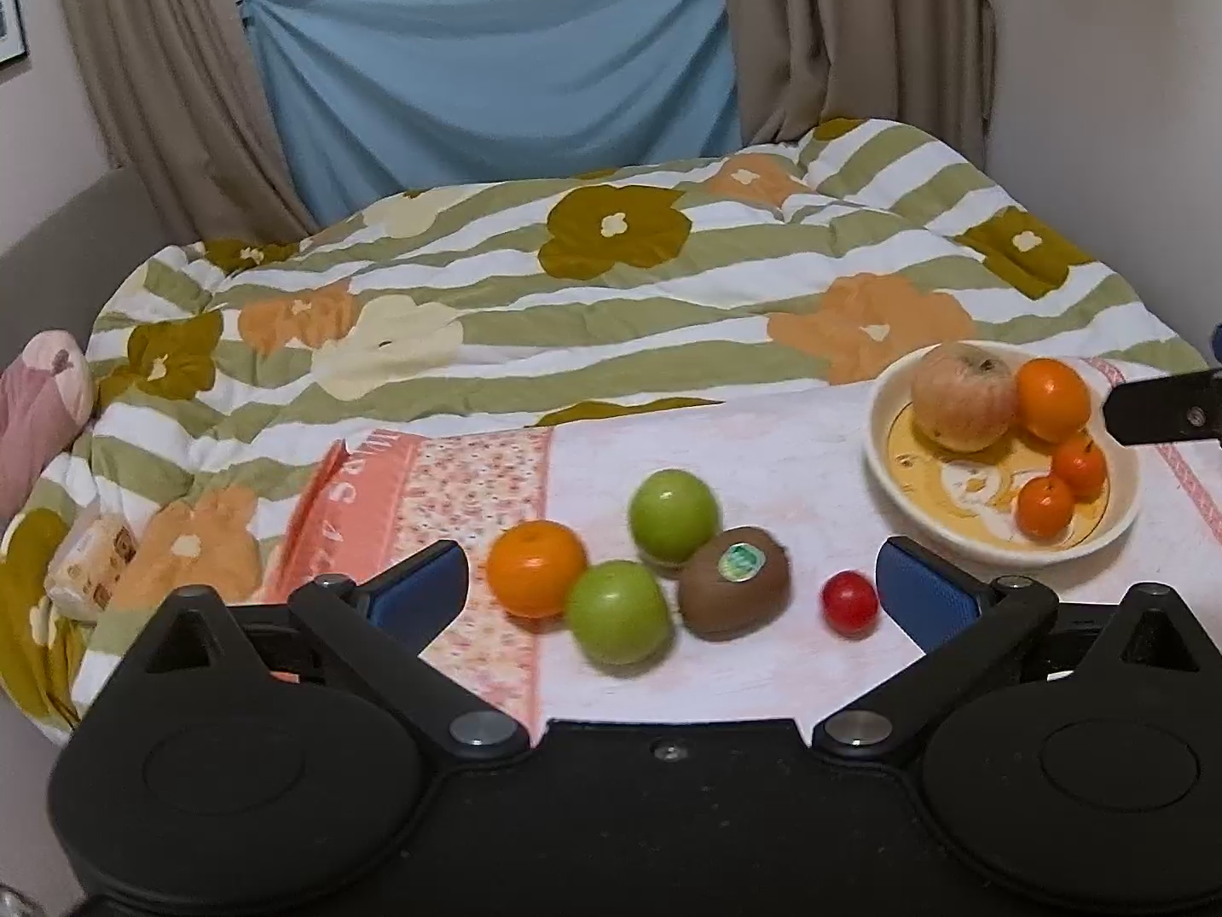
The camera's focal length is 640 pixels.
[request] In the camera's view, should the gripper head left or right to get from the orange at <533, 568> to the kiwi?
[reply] right
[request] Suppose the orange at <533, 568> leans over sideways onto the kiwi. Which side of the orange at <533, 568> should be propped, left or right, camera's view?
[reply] right
